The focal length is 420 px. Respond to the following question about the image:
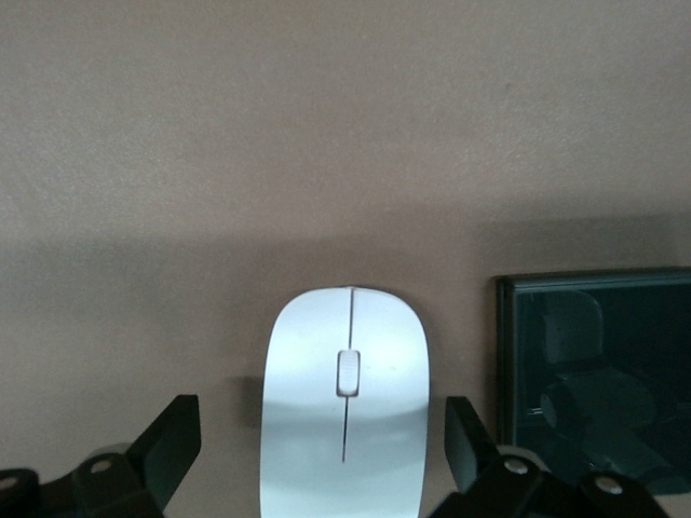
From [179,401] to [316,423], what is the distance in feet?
0.168

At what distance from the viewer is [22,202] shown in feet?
0.492

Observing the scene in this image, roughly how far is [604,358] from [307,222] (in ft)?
0.372

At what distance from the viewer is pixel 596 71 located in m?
0.144

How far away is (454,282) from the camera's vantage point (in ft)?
0.505

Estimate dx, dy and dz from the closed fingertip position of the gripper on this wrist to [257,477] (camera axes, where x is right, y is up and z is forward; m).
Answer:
(-0.026, -0.022, 0.000)

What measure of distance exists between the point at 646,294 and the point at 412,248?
0.079m

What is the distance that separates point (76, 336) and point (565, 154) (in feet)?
0.630

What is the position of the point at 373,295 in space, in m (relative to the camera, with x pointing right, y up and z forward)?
(0.008, -0.010, 0.139)

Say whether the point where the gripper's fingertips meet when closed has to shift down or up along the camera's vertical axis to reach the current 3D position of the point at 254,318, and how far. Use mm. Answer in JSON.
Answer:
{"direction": "up", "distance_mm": 42}

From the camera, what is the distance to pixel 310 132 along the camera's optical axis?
14.7 cm

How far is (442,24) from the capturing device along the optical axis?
0.467ft

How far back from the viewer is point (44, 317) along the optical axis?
6.13 inches

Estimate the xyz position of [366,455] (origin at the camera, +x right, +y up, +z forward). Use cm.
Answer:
(0.6, -6.4, 13.8)

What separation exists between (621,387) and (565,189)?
0.237ft

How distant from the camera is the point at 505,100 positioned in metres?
0.146

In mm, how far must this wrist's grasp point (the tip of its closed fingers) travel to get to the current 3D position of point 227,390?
39

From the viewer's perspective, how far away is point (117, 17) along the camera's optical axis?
141mm

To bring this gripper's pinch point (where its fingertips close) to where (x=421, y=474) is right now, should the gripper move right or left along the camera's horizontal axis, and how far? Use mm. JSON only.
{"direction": "right", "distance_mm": 35}

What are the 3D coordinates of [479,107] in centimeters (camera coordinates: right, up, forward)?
(4.6, 5.5, 14.6)

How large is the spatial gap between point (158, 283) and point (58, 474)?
0.089 m

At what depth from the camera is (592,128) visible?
147 millimetres
